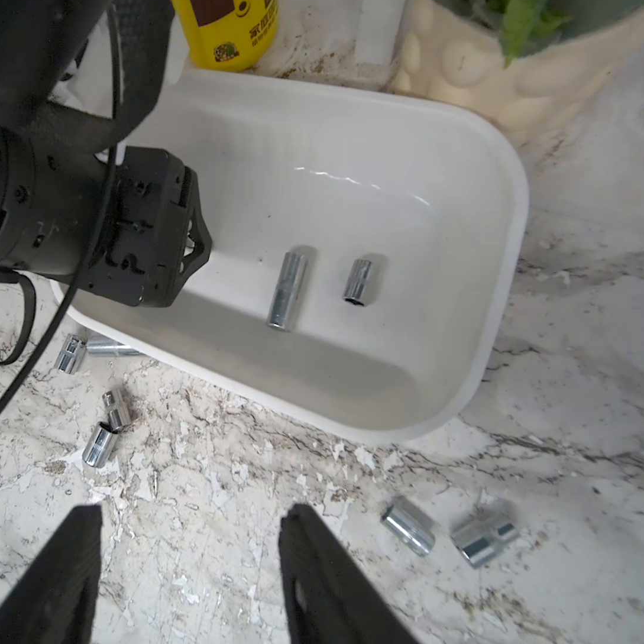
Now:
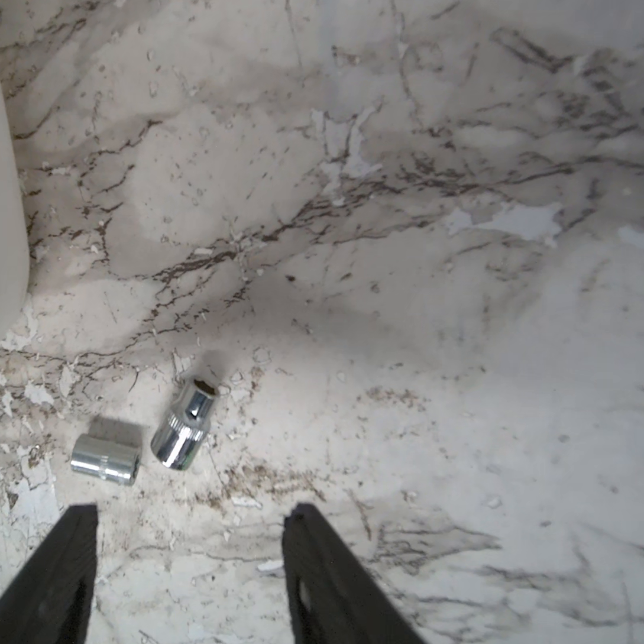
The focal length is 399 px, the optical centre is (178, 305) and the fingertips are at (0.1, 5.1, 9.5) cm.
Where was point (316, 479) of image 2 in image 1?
[561, 638]
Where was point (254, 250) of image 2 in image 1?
[574, 459]
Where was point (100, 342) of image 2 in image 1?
[429, 451]
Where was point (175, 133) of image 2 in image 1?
[546, 363]
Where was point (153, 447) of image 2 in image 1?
[456, 542]
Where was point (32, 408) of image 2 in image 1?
[355, 464]
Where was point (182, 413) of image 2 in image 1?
[494, 532]
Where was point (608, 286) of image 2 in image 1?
out of view
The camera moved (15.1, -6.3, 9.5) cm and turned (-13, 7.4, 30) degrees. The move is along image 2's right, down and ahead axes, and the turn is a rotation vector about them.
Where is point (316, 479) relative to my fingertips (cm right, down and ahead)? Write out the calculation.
In image 1: (561, 638)
Lens distortion: small
Without the rotation = (561, 638) rotated by (13, -7.4, -30) degrees = (516, 316)
Parallax in x = 516 - 316 = 200 px
Pixels from centre = 516 - 178 = 338 px
Depth = (focal length · move right - pixels from centre · move ahead) / parallax = (399 · 15.1 - 338 · 9.5) / 200 = (6024.9 - 3211) / 200 = 2813.9 / 200 = 14.1 cm
Right of the camera ≈ 4.9 cm
Down from the camera ≈ 5.8 cm
From the fingertips = (right, down, depth) - fingertips = (4.9, 5.8, 14.1) - (0.1, 5.1, 9.5) = (4.8, 0.7, 4.6) cm
Between the fingers? no
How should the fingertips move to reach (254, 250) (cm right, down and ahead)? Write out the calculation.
In image 1: (574, 459)
Lens distortion: small
Without the rotation = (574, 459) rotated by (13, -7.4, -30) degrees = (482, 177)
Parallax in x = 482 - 254 = 228 px
Pixels from centre = 482 - 178 = 304 px
Depth = (focal length · move right - pixels from centre · move ahead) / parallax = (399 · 15.1 - 304 · 9.5) / 228 = (6024.9 - 2888) / 228 = 3136.9 / 228 = 13.8 cm
Right of the camera = (x - centre x) · depth / focal length = (254 - 178) · 13.8 / 399 = 2.6 cm
Down from the camera = (y - centre y) · depth / focal length = (250 - 305) · 13.8 / 399 = -1.9 cm
From the fingertips = (right, down, depth) - fingertips = (2.6, -1.9, 13.8) - (0.1, 5.1, 9.5) = (2.5, -7.0, 4.3) cm
Between the fingers? no
